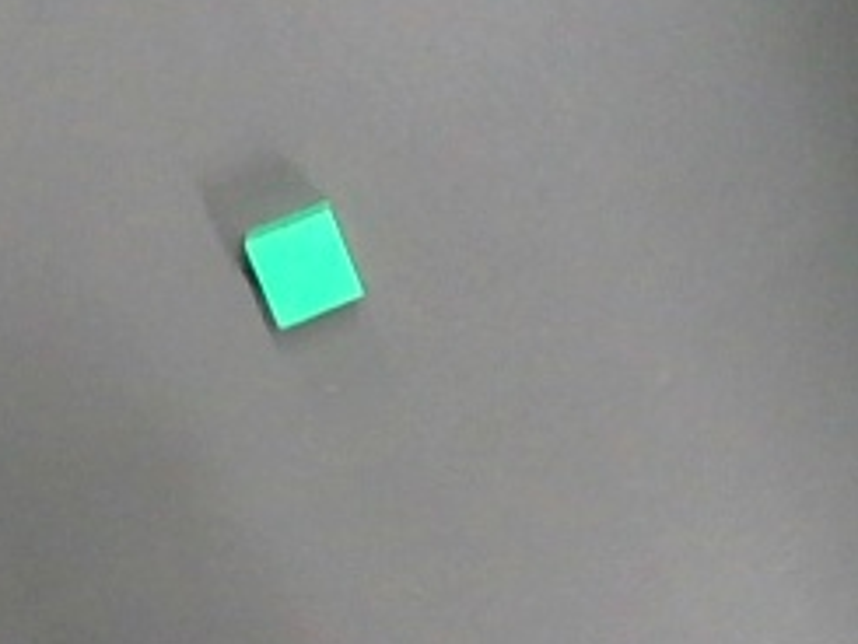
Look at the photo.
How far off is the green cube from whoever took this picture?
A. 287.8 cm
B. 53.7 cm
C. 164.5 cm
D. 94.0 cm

B

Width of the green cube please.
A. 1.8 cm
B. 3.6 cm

B

